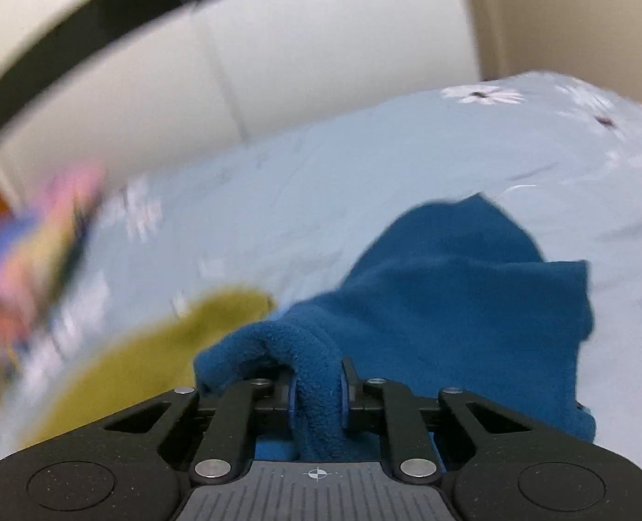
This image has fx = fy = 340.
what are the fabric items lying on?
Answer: a bed with floral bedding
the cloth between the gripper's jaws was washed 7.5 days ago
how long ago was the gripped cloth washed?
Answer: 7.5 days ago
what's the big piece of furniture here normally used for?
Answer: sleeping on
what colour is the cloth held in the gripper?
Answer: dark blue
From where this photo was taken, how far away is the surface at <164, 451>?
Answer: 6cm
